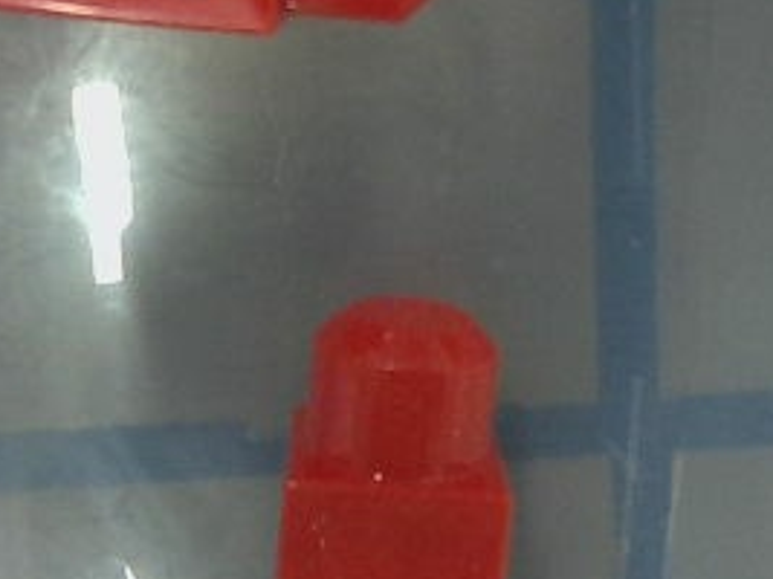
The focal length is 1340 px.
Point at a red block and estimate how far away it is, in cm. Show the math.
Location: (398, 490)
Edges: (281, 511), (506, 530)
Apparent size = sqrt((506 - 281)^2 + (530 - 511)^2) = 226 px
Physical size ≈ 3.0 cm
Distance = focal length * physical size / apparent size = 1340 * 3.0 / 226 = 17.8 cm
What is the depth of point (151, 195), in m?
0.21
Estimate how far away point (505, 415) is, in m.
0.22
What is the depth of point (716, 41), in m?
0.21
